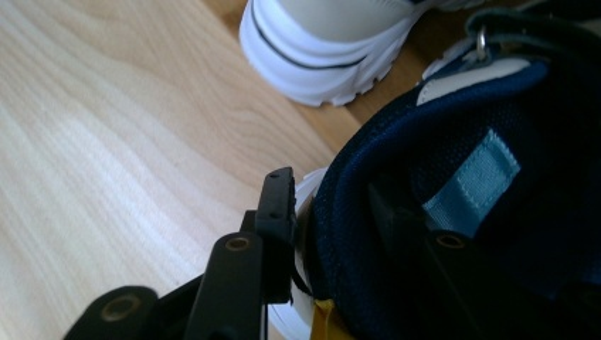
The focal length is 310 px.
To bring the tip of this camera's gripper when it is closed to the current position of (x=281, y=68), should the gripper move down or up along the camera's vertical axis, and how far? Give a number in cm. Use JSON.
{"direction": "up", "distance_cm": 5.8}

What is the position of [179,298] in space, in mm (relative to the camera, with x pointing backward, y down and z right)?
(-64, 27, -25)

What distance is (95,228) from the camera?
169 mm

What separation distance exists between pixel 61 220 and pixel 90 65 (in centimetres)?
9.2

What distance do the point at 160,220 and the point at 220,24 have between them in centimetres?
12.2

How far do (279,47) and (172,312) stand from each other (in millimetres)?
118

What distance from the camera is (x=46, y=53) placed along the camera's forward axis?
0.184 metres

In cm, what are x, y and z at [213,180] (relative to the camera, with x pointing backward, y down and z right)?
(-17.3, 0.5, -4.8)

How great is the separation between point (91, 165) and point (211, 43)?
0.327ft

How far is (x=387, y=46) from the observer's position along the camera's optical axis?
150 mm

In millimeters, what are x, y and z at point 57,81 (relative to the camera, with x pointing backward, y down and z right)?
(-181, -53, -144)

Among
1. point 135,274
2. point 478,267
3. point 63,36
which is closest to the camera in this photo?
point 478,267

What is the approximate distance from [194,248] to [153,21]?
0.139 metres

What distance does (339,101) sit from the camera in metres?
0.168

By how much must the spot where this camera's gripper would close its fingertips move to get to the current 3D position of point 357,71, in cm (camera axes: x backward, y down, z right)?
(-4.1, -5.8, 2.0)

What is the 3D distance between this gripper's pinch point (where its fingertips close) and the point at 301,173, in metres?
0.063

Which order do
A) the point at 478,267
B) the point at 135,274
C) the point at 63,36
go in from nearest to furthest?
the point at 478,267 < the point at 135,274 < the point at 63,36

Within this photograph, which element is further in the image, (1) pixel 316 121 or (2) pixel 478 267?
(1) pixel 316 121

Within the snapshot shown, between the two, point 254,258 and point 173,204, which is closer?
point 254,258

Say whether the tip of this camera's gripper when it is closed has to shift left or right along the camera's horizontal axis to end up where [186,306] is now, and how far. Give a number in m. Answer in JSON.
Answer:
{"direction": "left", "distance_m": 0.033}

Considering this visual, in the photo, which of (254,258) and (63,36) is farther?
(63,36)

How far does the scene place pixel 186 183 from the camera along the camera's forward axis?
173mm

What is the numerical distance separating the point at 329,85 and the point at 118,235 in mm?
139

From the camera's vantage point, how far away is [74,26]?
0.613 feet

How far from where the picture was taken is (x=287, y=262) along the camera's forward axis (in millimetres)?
77

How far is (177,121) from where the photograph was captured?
178mm

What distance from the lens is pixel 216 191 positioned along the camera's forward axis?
17.2 cm
